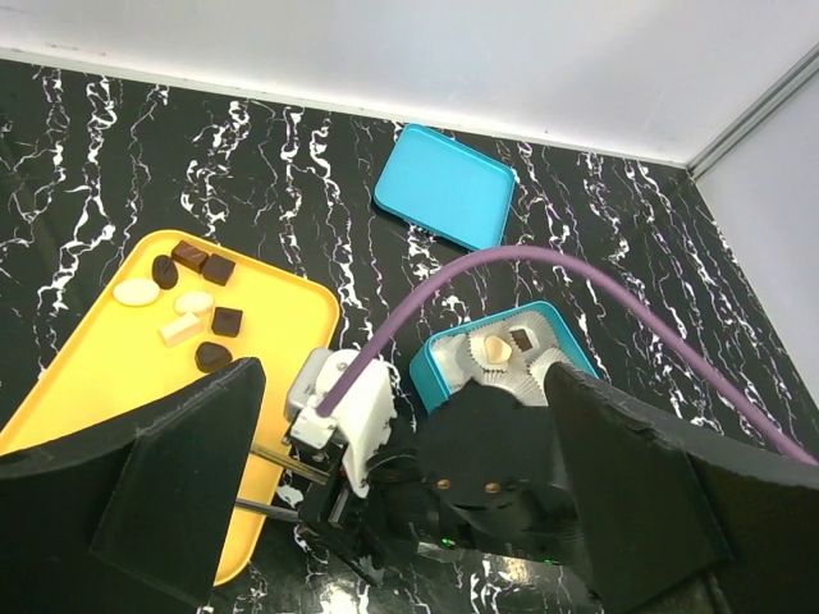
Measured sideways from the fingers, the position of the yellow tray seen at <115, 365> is 27 centimeters left.
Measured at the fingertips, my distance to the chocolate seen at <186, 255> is 44 centimeters.
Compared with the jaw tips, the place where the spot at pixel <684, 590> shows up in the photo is lower.
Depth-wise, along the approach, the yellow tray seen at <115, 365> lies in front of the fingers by 17 centimeters.
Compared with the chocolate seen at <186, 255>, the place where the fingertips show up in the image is lower.
